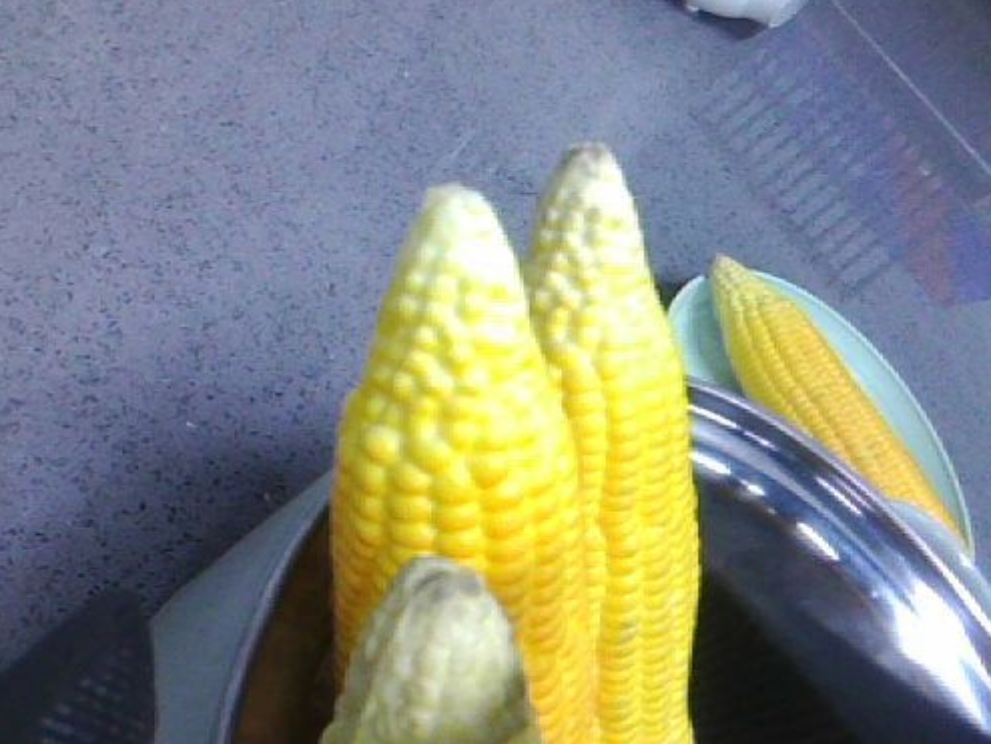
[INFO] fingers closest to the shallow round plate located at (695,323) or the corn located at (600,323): The corn
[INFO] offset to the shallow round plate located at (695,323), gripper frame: 142 mm right, 74 mm down, 367 mm forward
